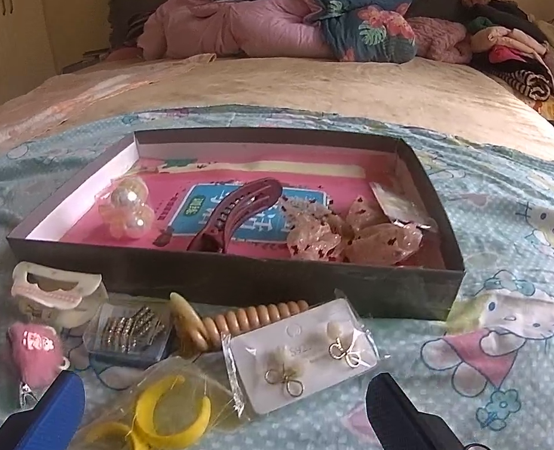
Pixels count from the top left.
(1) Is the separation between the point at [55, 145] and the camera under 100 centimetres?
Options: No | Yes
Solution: Yes
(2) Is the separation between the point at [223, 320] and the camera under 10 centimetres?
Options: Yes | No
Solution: No
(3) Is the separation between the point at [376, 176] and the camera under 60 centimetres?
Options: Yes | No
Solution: Yes
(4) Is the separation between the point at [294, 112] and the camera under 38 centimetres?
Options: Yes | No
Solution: No
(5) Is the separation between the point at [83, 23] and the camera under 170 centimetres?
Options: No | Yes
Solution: No
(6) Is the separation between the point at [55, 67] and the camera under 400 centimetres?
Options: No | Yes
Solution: Yes
